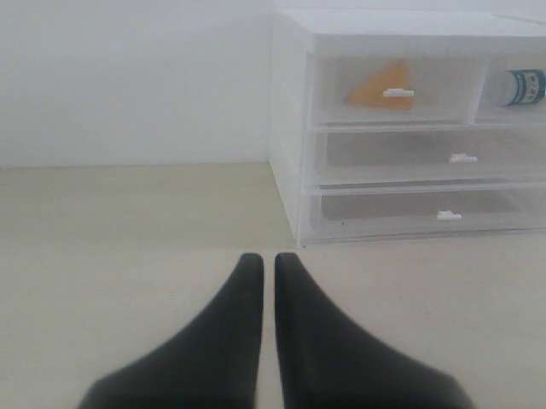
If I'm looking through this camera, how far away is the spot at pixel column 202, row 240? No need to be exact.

About 45 cm.

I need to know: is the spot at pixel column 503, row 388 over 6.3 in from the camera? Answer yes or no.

Yes.

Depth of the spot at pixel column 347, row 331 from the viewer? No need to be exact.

About 7 cm.

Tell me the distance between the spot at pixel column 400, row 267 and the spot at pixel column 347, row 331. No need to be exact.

About 37 cm.

